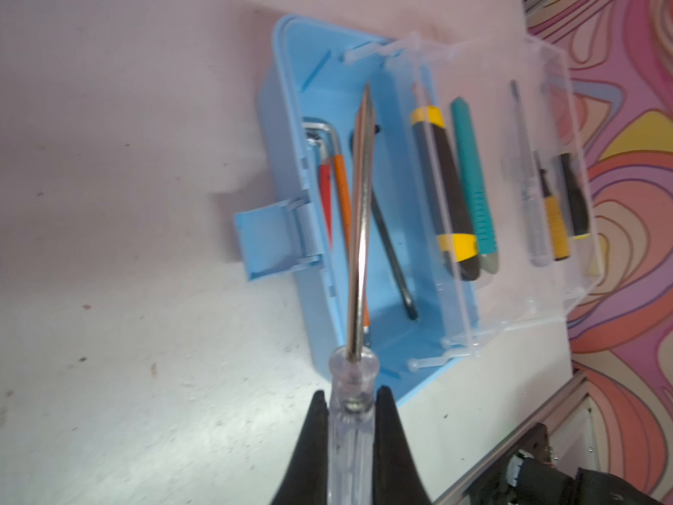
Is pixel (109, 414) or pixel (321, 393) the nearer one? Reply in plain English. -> It looks like pixel (321, 393) is nearer.
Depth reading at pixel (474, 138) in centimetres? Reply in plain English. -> 26.6 cm from the camera.
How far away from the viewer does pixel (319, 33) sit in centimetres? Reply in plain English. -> About 20.2 cm.
